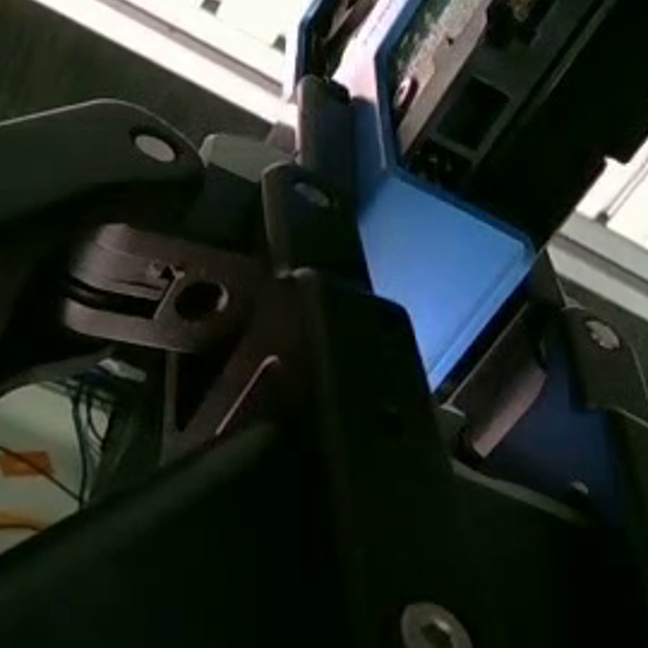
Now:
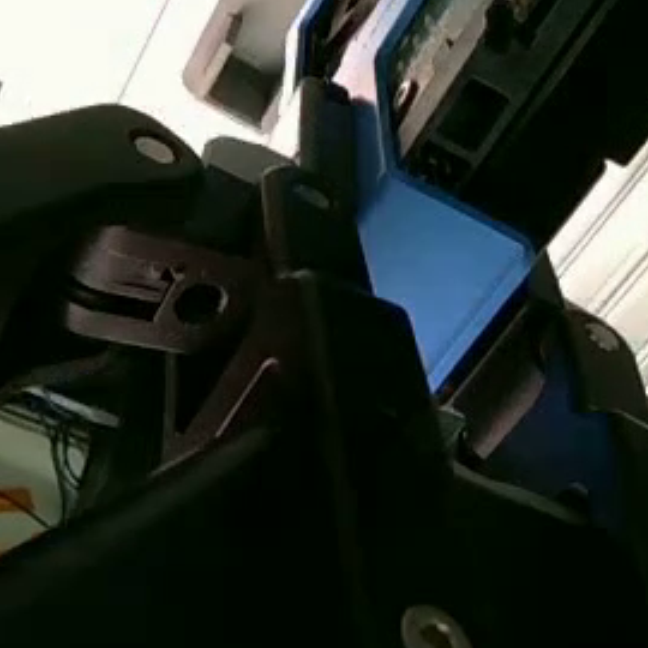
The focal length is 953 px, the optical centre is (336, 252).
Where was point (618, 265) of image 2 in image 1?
out of view
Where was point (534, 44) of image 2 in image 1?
moved
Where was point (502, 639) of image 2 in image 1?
on the gripper
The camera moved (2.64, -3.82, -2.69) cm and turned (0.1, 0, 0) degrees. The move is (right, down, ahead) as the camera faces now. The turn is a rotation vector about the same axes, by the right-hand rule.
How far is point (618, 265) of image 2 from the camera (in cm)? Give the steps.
In image 1: out of view, so can't triangulate
Depth by eye: about 54.0 cm
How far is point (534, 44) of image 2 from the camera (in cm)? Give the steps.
In image 1: it moved, so can't triangulate
Depth by eye: about 12.6 cm
